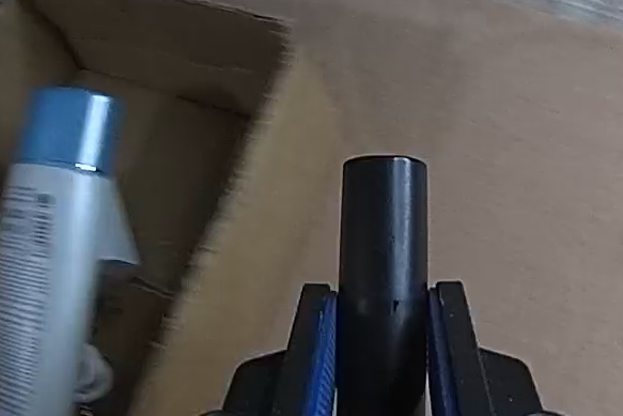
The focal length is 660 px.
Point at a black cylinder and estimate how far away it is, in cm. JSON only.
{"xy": [379, 291], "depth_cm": 11.6}
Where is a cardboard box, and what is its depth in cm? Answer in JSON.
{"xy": [202, 281], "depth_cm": 17.3}
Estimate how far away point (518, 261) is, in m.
0.223
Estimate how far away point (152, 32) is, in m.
0.253
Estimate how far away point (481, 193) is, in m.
0.238
